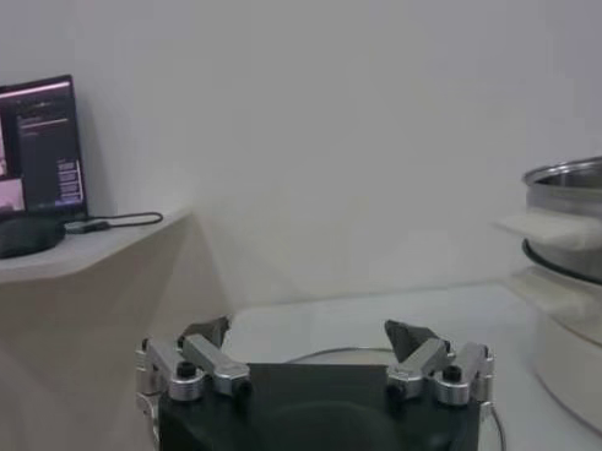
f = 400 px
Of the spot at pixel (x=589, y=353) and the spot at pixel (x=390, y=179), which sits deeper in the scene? Between the spot at pixel (x=589, y=353) and the spot at pixel (x=390, y=179), the object deeper in the scene is the spot at pixel (x=390, y=179).
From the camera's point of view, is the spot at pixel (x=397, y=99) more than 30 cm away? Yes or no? yes
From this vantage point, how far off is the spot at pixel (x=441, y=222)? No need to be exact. In camera coordinates, the spot at pixel (x=441, y=222) has a depth of 69 cm.
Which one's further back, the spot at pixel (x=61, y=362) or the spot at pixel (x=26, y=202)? Between the spot at pixel (x=61, y=362) and the spot at pixel (x=26, y=202), the object deeper in the scene is the spot at pixel (x=61, y=362).
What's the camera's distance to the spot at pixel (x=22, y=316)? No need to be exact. The range from the camera to the spot at pixel (x=22, y=316) is 84 cm.
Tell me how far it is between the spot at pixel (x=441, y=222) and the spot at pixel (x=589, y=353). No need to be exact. The straight-line distance between the spot at pixel (x=441, y=222) and the spot at pixel (x=589, y=353) is 37 cm.
